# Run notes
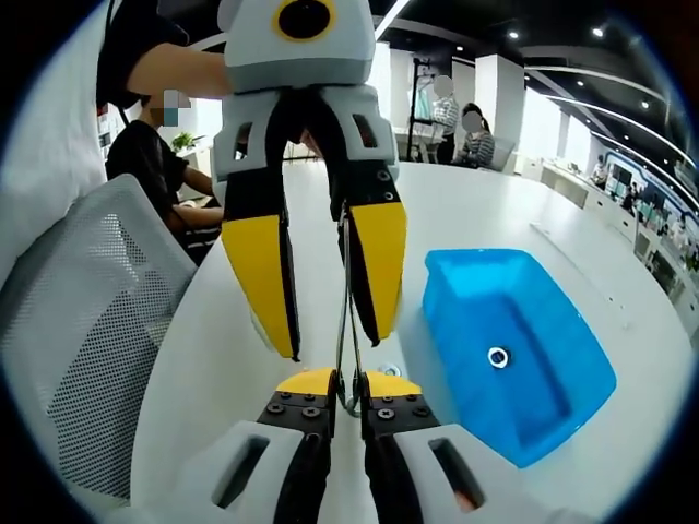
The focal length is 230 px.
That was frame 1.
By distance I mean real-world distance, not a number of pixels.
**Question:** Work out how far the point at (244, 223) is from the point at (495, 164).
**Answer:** approx. 94.6 in

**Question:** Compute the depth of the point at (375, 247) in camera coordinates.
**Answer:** approx. 3.0 in

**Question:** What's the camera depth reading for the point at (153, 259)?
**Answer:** approx. 7.6 in

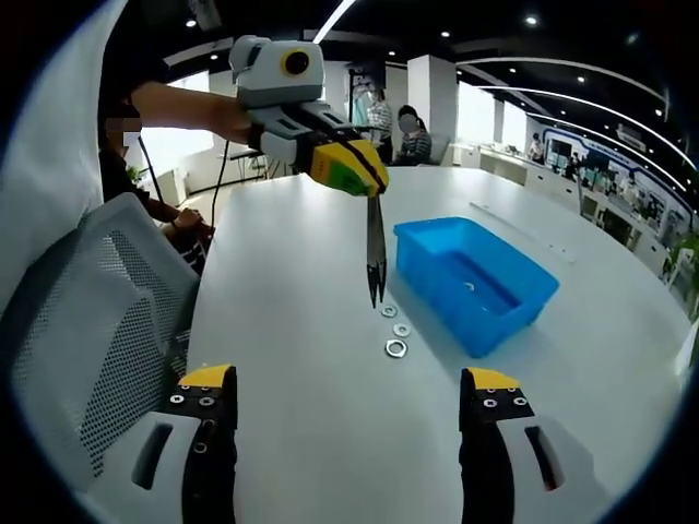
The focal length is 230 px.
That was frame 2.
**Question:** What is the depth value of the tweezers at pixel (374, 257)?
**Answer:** approx. 6.7 in

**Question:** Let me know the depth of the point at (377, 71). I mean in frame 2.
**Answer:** approx. 54.1 in

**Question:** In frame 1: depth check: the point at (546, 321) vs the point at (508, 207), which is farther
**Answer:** the point at (508, 207)

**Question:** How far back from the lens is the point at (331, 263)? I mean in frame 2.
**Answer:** approx. 11.4 in

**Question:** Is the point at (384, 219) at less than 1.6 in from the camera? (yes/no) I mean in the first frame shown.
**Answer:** no

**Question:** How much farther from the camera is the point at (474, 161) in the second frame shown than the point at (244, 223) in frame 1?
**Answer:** 99.9 in

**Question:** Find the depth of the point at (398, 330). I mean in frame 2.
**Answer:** approx. 7.8 in

